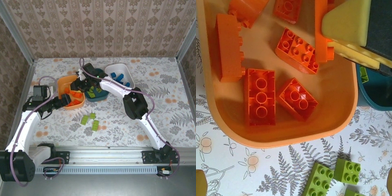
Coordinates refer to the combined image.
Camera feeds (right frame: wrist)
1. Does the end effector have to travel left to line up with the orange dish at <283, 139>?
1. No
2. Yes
2. Yes
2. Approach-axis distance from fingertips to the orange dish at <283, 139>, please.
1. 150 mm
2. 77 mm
2. 77 mm
